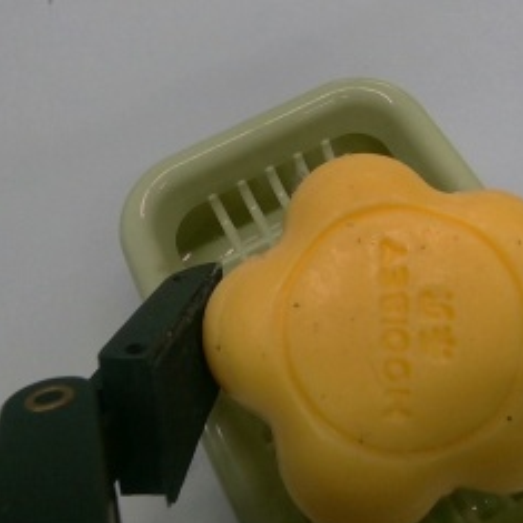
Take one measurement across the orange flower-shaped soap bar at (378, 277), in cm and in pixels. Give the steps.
Physical span ≈ 5.1 cm
Edge pixels: (339, 158), (449, 492)
Span in pixels = √((449 − 339)² + (492 − 158)²) = 352 px
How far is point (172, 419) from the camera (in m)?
0.071
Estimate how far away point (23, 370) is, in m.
0.140
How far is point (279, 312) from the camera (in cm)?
6.5
